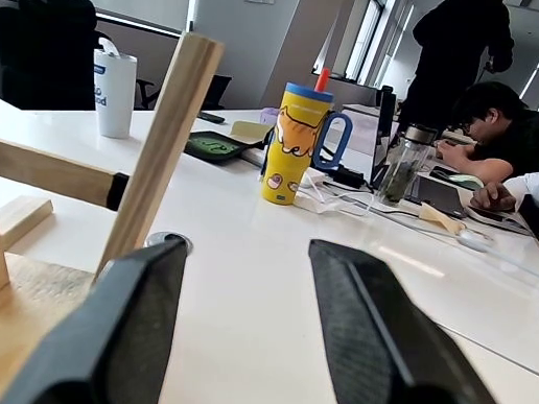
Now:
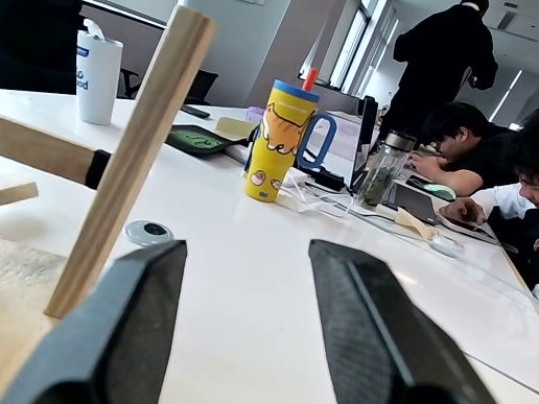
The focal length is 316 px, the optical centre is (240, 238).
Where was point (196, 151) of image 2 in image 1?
[213, 158]
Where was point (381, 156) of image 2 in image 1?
[402, 149]
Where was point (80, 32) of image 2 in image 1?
[96, 51]
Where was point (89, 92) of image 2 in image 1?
[107, 108]
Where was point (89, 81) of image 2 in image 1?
[107, 98]
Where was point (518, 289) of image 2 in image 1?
out of view
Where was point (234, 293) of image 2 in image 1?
[254, 301]
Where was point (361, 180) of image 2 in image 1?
[382, 175]
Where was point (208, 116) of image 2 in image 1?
[223, 121]
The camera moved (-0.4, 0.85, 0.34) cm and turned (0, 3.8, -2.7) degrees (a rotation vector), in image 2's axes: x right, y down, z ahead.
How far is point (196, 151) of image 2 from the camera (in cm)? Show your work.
In image 1: (213, 158)
Lens distortion: small
With the camera's turn undone = (213, 158) rotated by (0, -3.8, 2.7) degrees = (196, 156)
Shift in y = 156 - 151 = 5 px, too small to triangulate
Depth by eye ≈ 72.1 cm
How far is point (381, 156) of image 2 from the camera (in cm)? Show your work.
In image 1: (402, 149)
Lens distortion: small
With the camera's turn undone = (402, 149) rotated by (0, -3.8, 2.7) degrees = (380, 159)
Shift in y = 159 - 156 = 3 px, too small to triangulate
Depth by eye ≈ 74.2 cm
